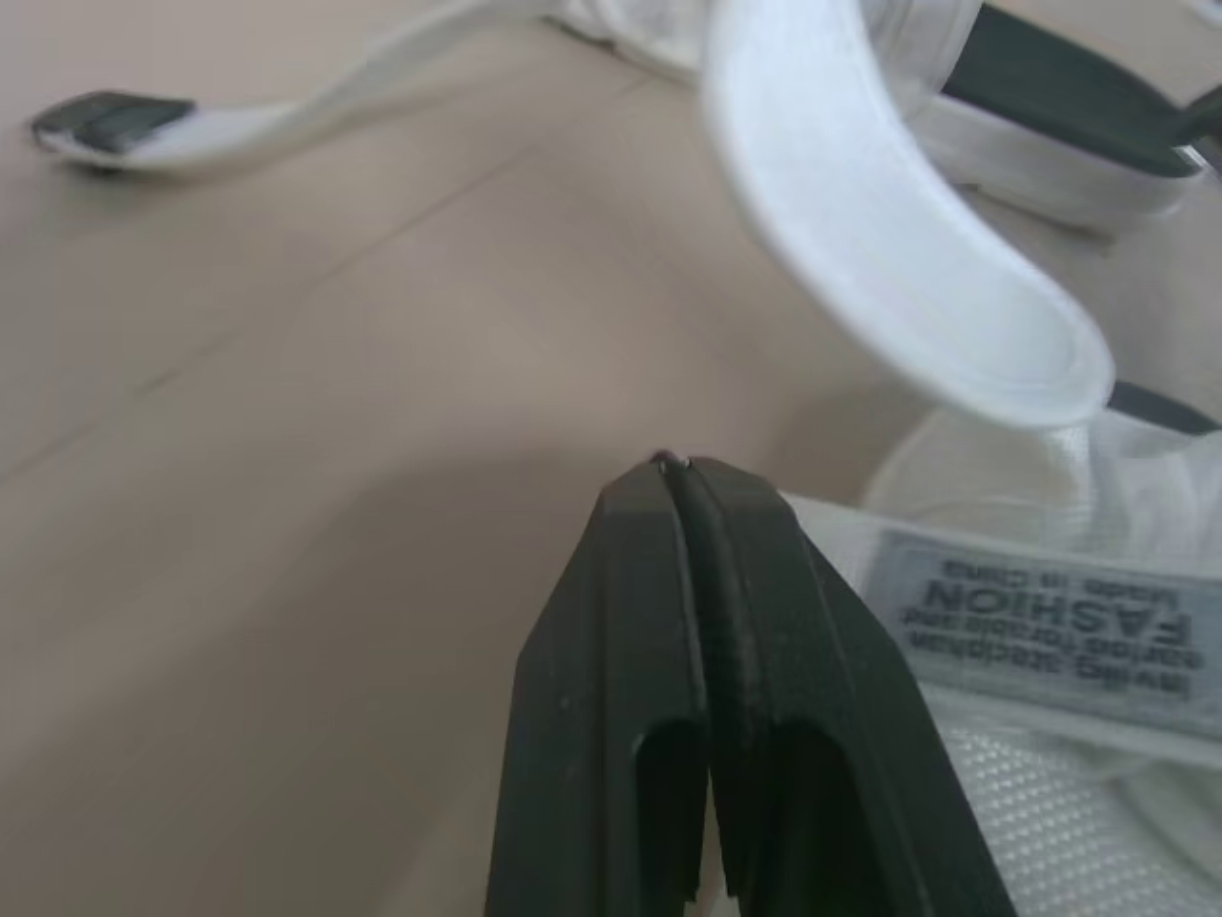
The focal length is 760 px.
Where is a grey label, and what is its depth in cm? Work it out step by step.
Location: (1100, 640)
Edge pixels: (1037, 703), (1059, 562)
Apparent size = sqrt((1059 - 1037)**2 + (703 - 562)**2) = 143 px
Physical size ~ 1.5 cm
Depth = focal length * physical size / apparent size = 760 * 1.5 / 143 = 8.0 cm
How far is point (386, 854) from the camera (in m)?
0.08
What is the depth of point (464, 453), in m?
0.12
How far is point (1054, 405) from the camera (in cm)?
10.0
